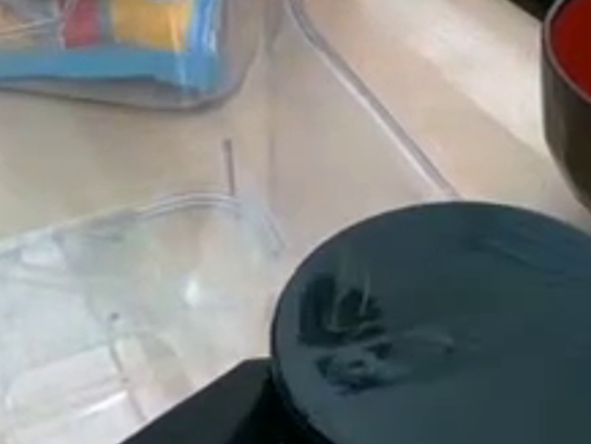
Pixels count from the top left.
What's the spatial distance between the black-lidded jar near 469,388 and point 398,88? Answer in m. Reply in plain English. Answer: Between the black-lidded jar near 469,388 and point 398,88, the distance is 0.298 m.
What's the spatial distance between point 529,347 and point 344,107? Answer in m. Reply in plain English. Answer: Between point 529,347 and point 344,107, the distance is 0.281 m.
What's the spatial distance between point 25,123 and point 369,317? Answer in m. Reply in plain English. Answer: Between point 25,123 and point 369,317, the distance is 0.299 m.
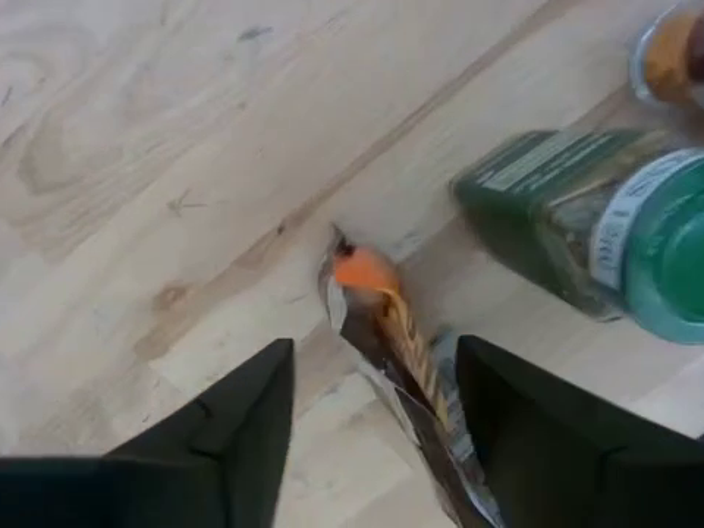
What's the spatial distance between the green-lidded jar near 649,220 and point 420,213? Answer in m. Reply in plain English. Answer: Between the green-lidded jar near 649,220 and point 420,213, the distance is 0.107 m.
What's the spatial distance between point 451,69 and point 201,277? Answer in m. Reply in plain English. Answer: Between point 451,69 and point 201,277, the distance is 0.133 m.
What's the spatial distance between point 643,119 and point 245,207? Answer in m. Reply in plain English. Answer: Between point 643,119 and point 245,207, the distance is 0.173 m.
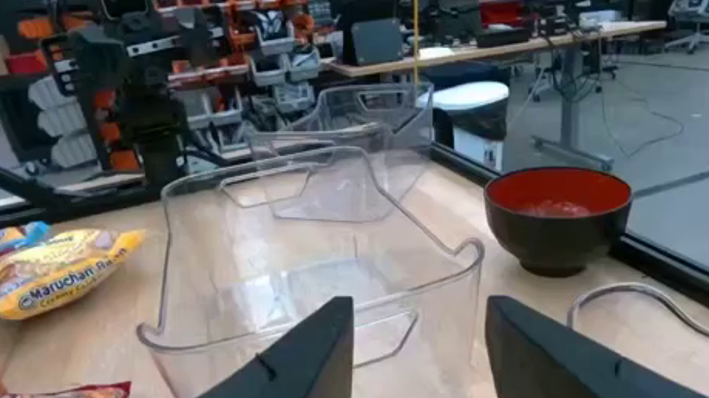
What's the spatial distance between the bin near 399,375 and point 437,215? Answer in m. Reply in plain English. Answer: Between the bin near 399,375 and point 437,215, the distance is 0.290 m.
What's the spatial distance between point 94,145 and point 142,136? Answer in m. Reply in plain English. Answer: Between point 94,145 and point 142,136, the distance is 2.057 m.
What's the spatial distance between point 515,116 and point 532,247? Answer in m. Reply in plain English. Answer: Between point 515,116 and point 532,247, the distance is 3.553 m.
